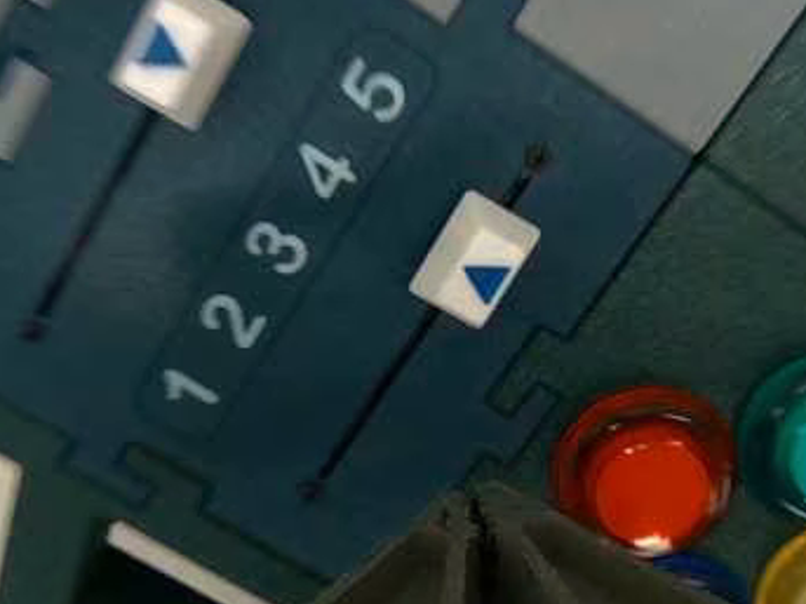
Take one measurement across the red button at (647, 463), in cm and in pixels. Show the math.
Physical span ≈ 2.9 cm
Opposite edges: (572, 426), (724, 501)
Span in pixels = √((724 - 572)² + (501 - 426)²) = 169 px
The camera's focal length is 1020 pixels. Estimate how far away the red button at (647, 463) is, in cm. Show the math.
Distance from the camera = focal length × physical span / span in pixels = 1020 × 2.9 / 169 = 17.5 cm
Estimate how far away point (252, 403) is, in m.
0.18
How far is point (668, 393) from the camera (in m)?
0.18
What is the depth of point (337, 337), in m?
0.17
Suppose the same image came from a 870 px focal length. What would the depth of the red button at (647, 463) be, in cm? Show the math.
Distance from the camera = focal length × physical span / span in pixels = 870 × 2.9 / 169 = 14.9 cm
